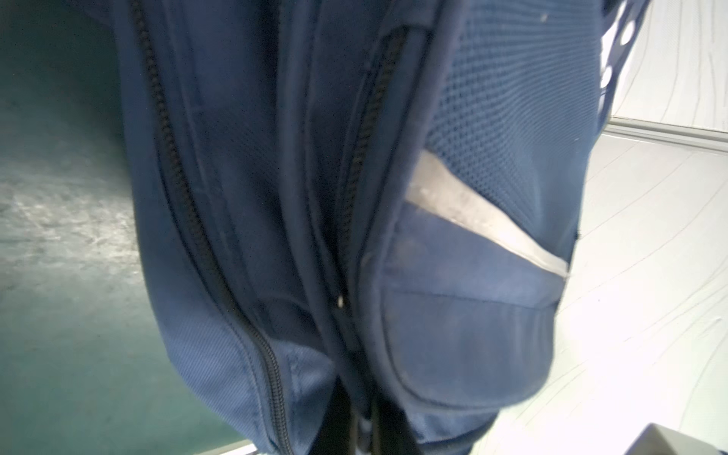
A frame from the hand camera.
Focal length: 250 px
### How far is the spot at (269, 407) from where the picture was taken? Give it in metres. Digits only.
0.101

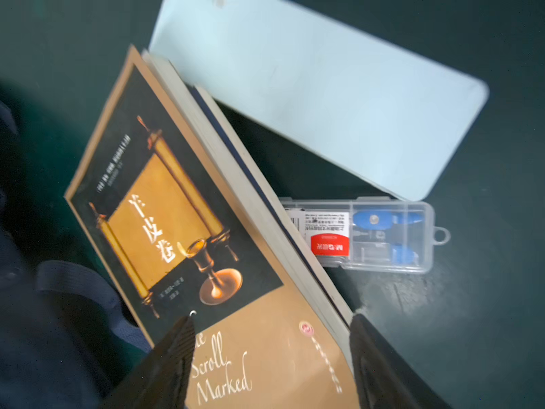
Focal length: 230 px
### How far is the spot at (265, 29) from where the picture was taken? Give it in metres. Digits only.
0.150

